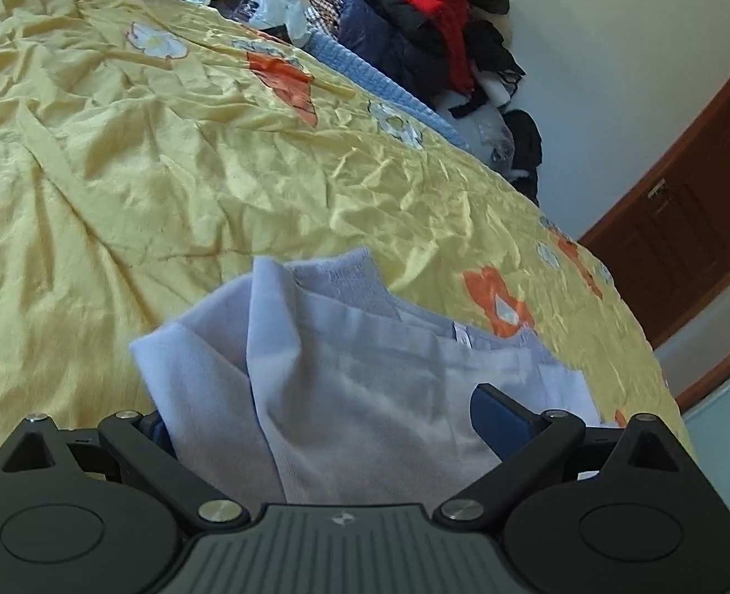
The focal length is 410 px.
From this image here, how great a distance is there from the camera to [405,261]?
288 millimetres

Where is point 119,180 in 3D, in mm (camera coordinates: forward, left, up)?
(165, 116, 55)

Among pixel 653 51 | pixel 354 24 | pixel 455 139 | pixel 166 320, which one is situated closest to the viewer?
pixel 166 320

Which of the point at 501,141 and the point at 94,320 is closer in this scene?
the point at 94,320

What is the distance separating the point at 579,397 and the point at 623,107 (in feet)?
6.541

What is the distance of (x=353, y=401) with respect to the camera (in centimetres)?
17.3

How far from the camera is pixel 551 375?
31.2 cm

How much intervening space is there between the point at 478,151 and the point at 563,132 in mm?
669

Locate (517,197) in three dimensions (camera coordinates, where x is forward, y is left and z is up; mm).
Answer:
(681, -271, 173)

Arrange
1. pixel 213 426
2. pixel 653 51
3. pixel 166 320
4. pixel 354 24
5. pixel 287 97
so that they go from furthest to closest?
pixel 653 51 → pixel 354 24 → pixel 287 97 → pixel 166 320 → pixel 213 426

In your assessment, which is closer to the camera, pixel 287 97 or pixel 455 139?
pixel 287 97

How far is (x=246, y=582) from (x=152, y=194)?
0.580 ft

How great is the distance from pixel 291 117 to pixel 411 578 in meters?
0.336

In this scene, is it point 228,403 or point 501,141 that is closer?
point 228,403

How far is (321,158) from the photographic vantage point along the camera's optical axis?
1.045 ft

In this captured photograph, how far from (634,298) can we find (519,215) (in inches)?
75.90

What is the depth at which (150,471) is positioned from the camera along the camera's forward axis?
0.214ft

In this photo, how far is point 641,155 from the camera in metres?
1.679

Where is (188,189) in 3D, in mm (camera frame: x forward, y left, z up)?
(189, 88, 54)

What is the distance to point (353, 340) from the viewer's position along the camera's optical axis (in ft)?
0.638

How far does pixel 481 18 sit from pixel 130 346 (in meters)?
1.763

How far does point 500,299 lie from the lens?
0.355m

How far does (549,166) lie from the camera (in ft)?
6.198
